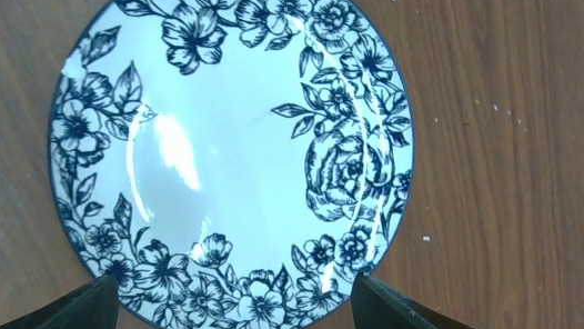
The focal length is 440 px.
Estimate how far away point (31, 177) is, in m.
0.235
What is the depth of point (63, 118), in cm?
21.5
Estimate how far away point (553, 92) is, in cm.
33.9
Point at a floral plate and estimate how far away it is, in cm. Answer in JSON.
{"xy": [232, 136], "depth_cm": 25.7}
